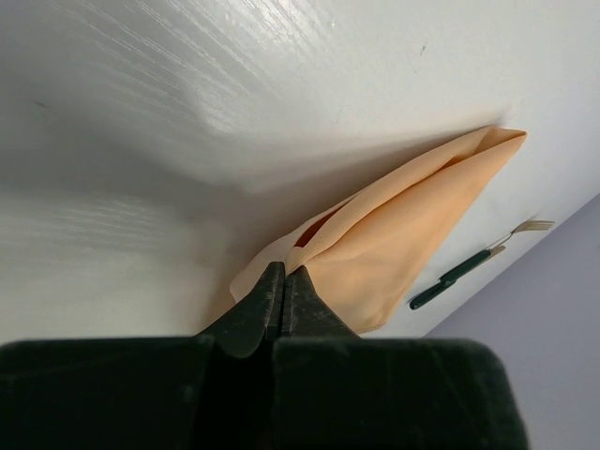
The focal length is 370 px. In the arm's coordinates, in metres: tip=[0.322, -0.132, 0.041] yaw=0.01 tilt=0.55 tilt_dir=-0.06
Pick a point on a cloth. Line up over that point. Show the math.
Cloth: at (363, 250)
Going straight down, the gripper lands at: (252, 217)
Error right in the image: about 0.054 m
Error up in the image: about -0.043 m
Image right, in the arm's axes = (cos(yaw), sin(yaw)) = (cos(0.01), sin(0.01)) = (1.000, 0.010)
Image up, in the arm's axes = (-sin(yaw), cos(yaw)) = (-0.010, 1.000)
Move = error right * image right + error up * image up = 0.054 * (1.000, 0.010) + (-0.043) * (-0.010, 1.000) = (0.054, -0.042) m
New position = tip + move = (0.322, -0.132) + (0.054, -0.042) = (0.376, -0.174) m
Distance to move = sqrt(0.054^2 + (-0.042)^2) = 0.068 m
Lined up before moving (within 0.02 m)? 0.068 >= 0.02, so no
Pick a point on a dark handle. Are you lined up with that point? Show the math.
Dark handle: at (436, 290)
Going straight down, the gripper lands at: (252, 217)
Error right in the image: about 0.225 m
Error up in the image: about -0.296 m
Image right, in the arm's axes = (cos(yaw), sin(yaw)) = (cos(0.01), sin(0.01)) = (1.000, 0.010)
Image up, in the arm's axes = (-sin(yaw), cos(yaw)) = (-0.010, 1.000)
Move = error right * image right + error up * image up = 0.225 * (1.000, 0.010) + (-0.296) * (-0.010, 1.000) = (0.228, -0.294) m
New position = tip + move = (0.322, -0.132) + (0.228, -0.294) = (0.550, -0.426) m
Distance to move = sqrt(0.228^2 + (-0.294)^2) = 0.372 m
Lined up (within 0.02 m)? 0.372 >= 0.02, so no
